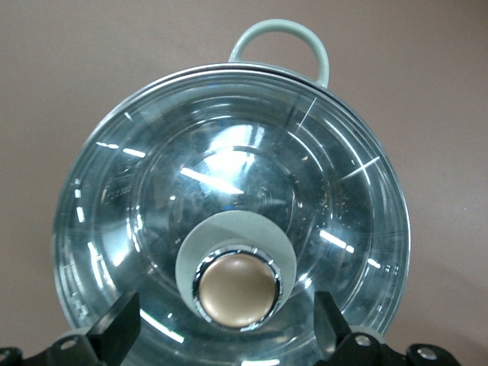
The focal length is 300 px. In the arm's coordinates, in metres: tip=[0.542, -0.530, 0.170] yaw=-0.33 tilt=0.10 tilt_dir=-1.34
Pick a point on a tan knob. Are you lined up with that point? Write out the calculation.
Tan knob: at (237, 290)
Going straight down, the gripper lands at: (227, 298)
Error right in the image: about 0.005 m
Error up in the image: about 0.016 m
Image right, in the arm's axes = (cos(yaw), sin(yaw)) = (cos(-0.33), sin(-0.33)) = (0.946, -0.324)
Image up, in the arm's axes = (-sin(yaw), cos(yaw)) = (0.324, 0.946)
Move = error right * image right + error up * image up = 0.005 * (0.946, -0.324) + 0.016 * (0.324, 0.946) = (0.010, 0.014) m
New position = tip + move = (0.542, -0.530) + (0.010, 0.014) = (0.552, -0.516) m
Length of the move = sqrt(0.010^2 + 0.014^2) = 0.017 m
Lined up (within 0.02 m)? 0.017 < 0.02, so yes
